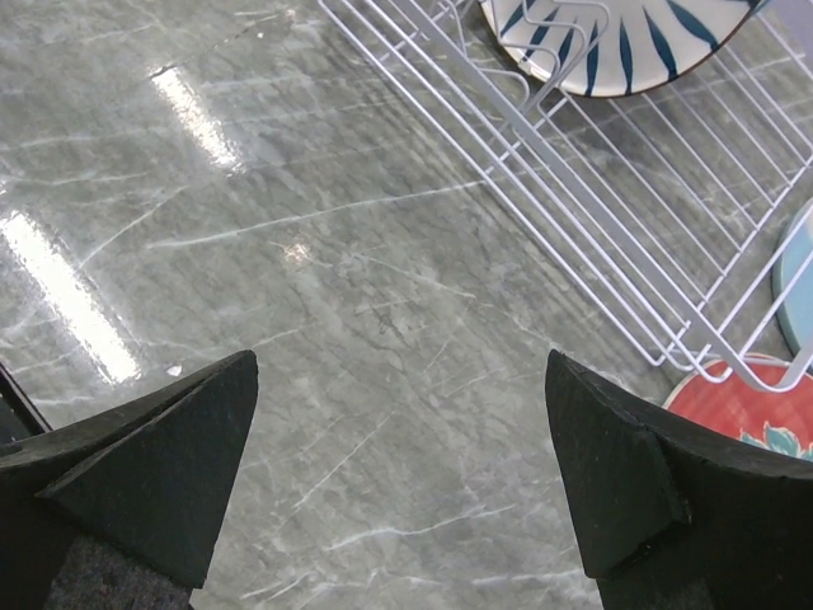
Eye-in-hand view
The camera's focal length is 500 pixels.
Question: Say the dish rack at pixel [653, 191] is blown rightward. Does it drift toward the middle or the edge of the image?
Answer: The edge

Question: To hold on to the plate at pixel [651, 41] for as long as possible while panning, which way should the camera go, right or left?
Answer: Right

